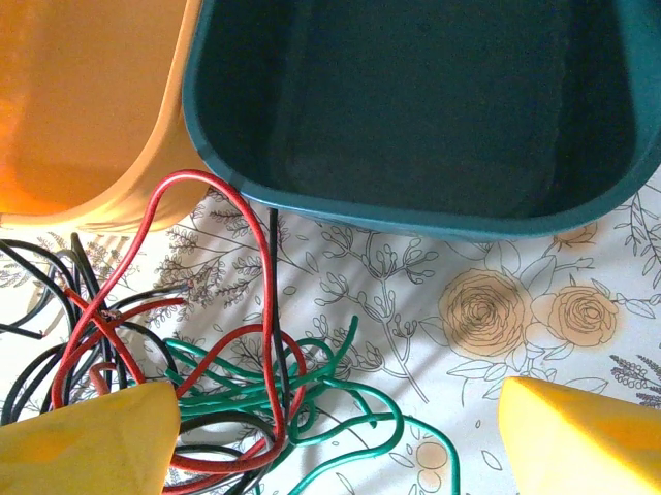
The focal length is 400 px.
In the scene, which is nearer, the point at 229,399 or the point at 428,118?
the point at 229,399

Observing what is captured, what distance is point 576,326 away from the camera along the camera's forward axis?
0.171 metres

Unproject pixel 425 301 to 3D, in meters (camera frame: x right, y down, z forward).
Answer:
(0.041, 0.025, 0.183)

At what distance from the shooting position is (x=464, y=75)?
0.198 meters

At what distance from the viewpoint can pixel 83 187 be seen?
22.1 centimetres

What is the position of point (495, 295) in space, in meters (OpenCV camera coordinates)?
(0.072, 0.022, 0.179)

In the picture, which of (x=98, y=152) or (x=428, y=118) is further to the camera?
(x=98, y=152)

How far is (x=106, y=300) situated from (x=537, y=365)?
209mm

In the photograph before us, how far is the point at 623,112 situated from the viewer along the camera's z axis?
0.137 m

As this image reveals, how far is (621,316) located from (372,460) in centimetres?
12.3

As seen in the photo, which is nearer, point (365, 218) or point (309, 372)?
point (365, 218)

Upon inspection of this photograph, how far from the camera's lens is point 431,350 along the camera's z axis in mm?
179

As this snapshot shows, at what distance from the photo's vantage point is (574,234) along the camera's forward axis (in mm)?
179

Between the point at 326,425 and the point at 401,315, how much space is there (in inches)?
2.33

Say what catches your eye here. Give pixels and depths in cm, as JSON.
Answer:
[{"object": "teal bin", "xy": [412, 103], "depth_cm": 20.0}]

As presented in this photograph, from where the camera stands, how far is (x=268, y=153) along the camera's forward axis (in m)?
0.200

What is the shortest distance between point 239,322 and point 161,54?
16.1 cm

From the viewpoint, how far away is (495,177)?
0.185 meters
